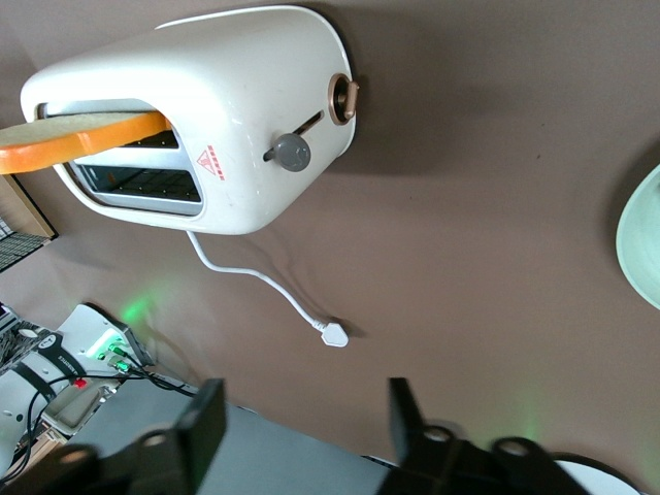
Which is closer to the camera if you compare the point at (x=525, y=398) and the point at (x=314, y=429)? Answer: the point at (x=525, y=398)
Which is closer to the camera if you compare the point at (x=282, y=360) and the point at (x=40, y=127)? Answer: the point at (x=40, y=127)
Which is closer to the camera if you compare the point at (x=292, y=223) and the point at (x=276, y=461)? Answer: the point at (x=292, y=223)
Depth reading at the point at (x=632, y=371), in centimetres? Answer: 40.5 centimetres
